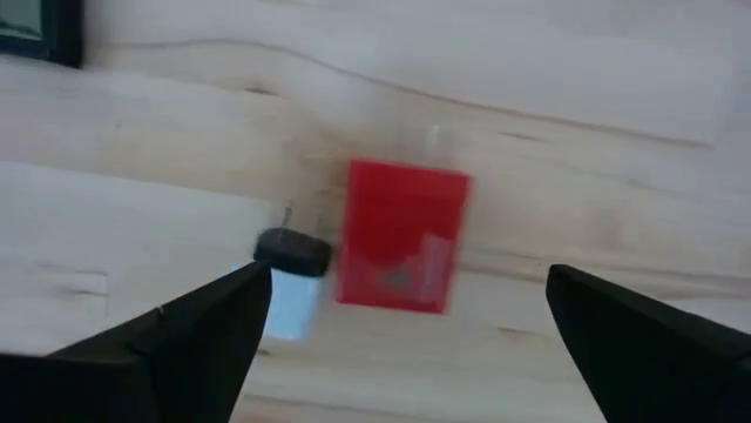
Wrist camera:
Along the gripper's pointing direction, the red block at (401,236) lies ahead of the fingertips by 1.3 inches.
